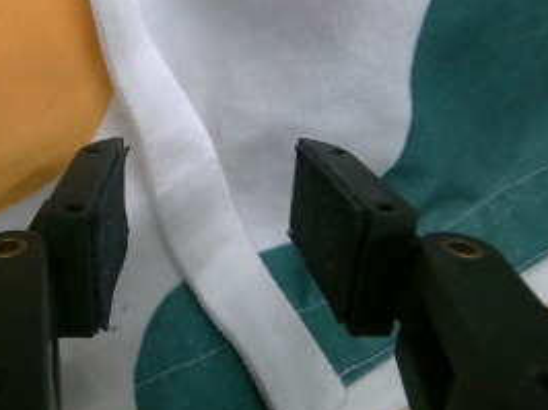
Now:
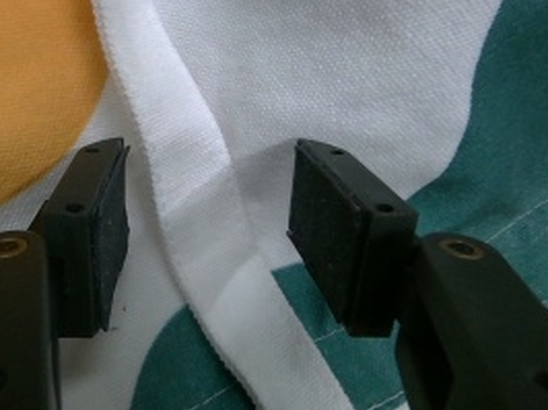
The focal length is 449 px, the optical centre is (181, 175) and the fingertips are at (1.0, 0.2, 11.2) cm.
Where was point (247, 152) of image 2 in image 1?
[231, 149]
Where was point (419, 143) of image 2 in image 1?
[372, 136]
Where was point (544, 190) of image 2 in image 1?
[505, 177]
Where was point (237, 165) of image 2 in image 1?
[224, 161]
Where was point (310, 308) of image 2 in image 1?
[293, 284]
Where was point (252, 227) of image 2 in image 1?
[239, 214]
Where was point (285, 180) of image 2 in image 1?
[263, 174]
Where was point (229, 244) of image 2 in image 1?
[220, 228]
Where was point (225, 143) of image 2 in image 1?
[212, 143]
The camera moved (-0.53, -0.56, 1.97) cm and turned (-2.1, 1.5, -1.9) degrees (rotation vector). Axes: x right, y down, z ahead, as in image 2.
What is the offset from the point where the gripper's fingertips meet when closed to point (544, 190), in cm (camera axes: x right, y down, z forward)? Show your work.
Match in image 1: (505, 177)
Lens distortion: small
With the camera's turn undone = (505, 177) rotated by (2.1, -1.5, 1.9) degrees = (488, 171)
Disparity in x = 488 − 544 = -56 px
Pixels from centre = 488 − 181 = 307 px
Depth = (focal length × move right − pixels from centre × move ahead) / disparity = (449 × (-0.53) − 307 × 1.97) / (-56) = (-237.97 − 604.79) / (-56) = -842.76 / (-56) = 15.0 cm
Right of the camera ≈ 12.3 cm
Down from the camera ≈ 0.5 cm
Offset = (right, down, depth) − fingertips = (12.3, 0.5, 15.0) − (1.0, 0.2, 11.2) = (11.3, 0.3, 3.8) cm
Between the fingers? no
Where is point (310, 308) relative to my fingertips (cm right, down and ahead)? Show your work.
Match in image 1: (293, 284)
Lens distortion: small
With the camera's turn undone = (293, 284) rotated by (2.1, -1.5, 1.9) degrees = (276, 270)
Disparity in y = 270 − 308 = -38 px
Pixels from centre = 270 − 175 = 95 px
Depth = (focal length × move down − pixels from centre × move ahead) / disparity = (449 × (-0.56) − 95 × 1.97) / (-38) = (-251.44 − 187.15) / (-38) = -438.59 / (-38) = 11.5 cm
Right of the camera = (x − centre x) × depth / focal length = (310 − 181) × 11.5 / 449 = 3.3 cm
Down from the camera = (y − centre y) × depth / focal length = (308 − 175) × 11.5 / 449 = 3.4 cm
Offset = (right, down, depth) − fingertips = (3.3, 3.4, 11.5) − (1.0, 0.2, 11.2) = (2.3, 3.2, 0.3) cm
Between the fingers? no
